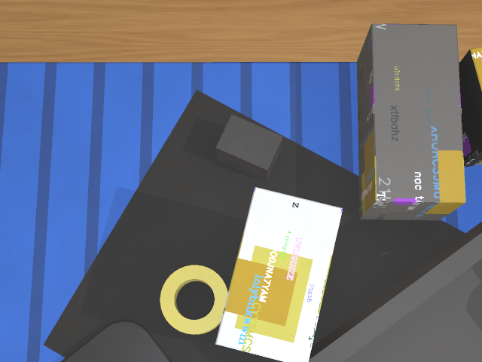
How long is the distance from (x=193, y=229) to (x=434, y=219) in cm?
19.9

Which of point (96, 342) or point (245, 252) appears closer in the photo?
point (245, 252)

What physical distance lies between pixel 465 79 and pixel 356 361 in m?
0.239

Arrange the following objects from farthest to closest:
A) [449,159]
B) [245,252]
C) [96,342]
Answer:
[96,342], [449,159], [245,252]

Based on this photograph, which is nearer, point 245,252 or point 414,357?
point 245,252

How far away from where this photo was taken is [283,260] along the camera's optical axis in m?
0.458

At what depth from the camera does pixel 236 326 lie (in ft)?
1.475

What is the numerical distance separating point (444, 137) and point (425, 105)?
0.094 feet

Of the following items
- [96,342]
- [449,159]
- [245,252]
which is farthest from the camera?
[96,342]

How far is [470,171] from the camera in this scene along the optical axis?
0.626 meters

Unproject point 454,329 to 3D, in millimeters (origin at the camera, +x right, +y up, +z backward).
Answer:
(171, -119, -594)

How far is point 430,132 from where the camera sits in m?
0.551

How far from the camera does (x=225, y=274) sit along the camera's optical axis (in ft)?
1.994

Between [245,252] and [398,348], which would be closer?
[245,252]

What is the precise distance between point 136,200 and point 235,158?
0.094 m

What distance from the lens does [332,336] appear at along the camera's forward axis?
0.533 metres

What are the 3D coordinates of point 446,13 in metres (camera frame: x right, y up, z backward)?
(0.438, 0.356, -1.579)

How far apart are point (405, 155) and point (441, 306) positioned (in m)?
0.137

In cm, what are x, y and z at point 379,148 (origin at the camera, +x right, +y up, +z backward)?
(10.3, 2.4, -54.8)

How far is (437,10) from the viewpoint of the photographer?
5.186 ft

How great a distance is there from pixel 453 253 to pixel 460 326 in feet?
0.421

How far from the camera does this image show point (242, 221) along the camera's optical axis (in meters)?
0.617

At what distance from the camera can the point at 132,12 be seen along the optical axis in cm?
158.5
